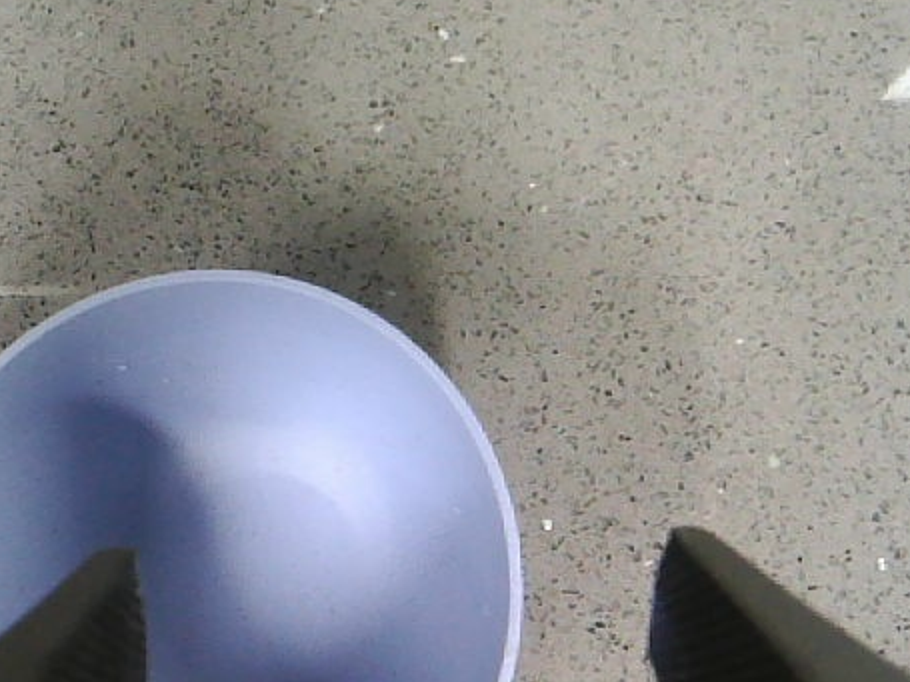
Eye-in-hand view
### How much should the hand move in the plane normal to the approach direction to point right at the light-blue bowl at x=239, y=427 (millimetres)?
It's 48 millimetres left and 56 millimetres down.

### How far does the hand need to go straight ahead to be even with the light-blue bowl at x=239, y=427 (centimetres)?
About 17.0 centimetres, forward only.

